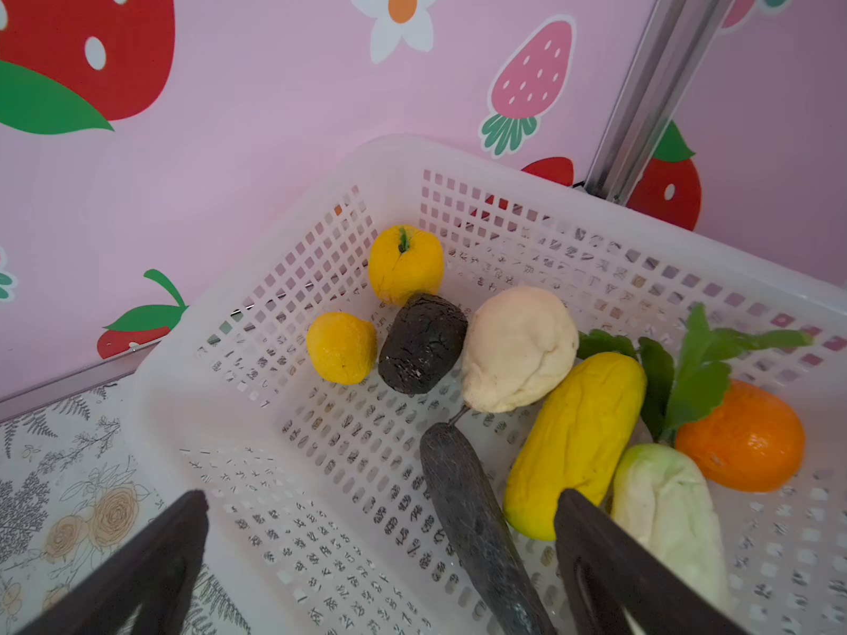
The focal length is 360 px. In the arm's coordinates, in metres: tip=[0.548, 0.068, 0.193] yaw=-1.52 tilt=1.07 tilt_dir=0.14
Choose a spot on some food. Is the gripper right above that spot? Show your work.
Food: pixel (586, 419)
Where the gripper would land: (422, 544)
Gap right in the image: about 0.102 m
Gap up in the image: about 0.053 m
Image right, in the arm's axes = (cos(yaw), sin(yaw)) = (cos(-1.52), sin(-1.52)) = (0.051, -0.999)
Image up, in the arm's axes = (-sin(yaw), cos(yaw)) = (0.999, 0.051)
Move = gap right * image right + gap up * image up = 0.102 * (0.051, -0.999) + 0.053 * (0.999, 0.051) = (0.058, -0.099) m
Target = tip + move = (0.548, 0.068) + (0.058, -0.099) = (0.606, -0.031) m
Distance to move = sqrt(0.058^2 + (-0.099)^2) = 0.115 m
Lined up (within 0.02 m)? 0.115 >= 0.02, so no
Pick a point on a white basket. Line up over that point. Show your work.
White basket: pixel (329, 550)
Where the gripper would land: (422, 544)
Gap right in the image: about -0.050 m
Gap up in the image: about -0.002 m
Image right, in the arm's axes = (cos(yaw), sin(yaw)) = (cos(-1.52), sin(-1.52)) = (0.051, -0.999)
Image up, in the arm's axes = (-sin(yaw), cos(yaw)) = (0.999, 0.051)
Move = gap right * image right + gap up * image up = -0.050 * (0.051, -0.999) + (-0.002) * (0.999, 0.051) = (-0.005, 0.050) m
Target = tip + move = (0.548, 0.068) + (-0.005, 0.050) = (0.543, 0.118) m
Distance to move = sqrt((-0.005)^2 + 0.050^2) = 0.050 m
Lined up before moving (within 0.02 m)? 0.050 >= 0.02, so no
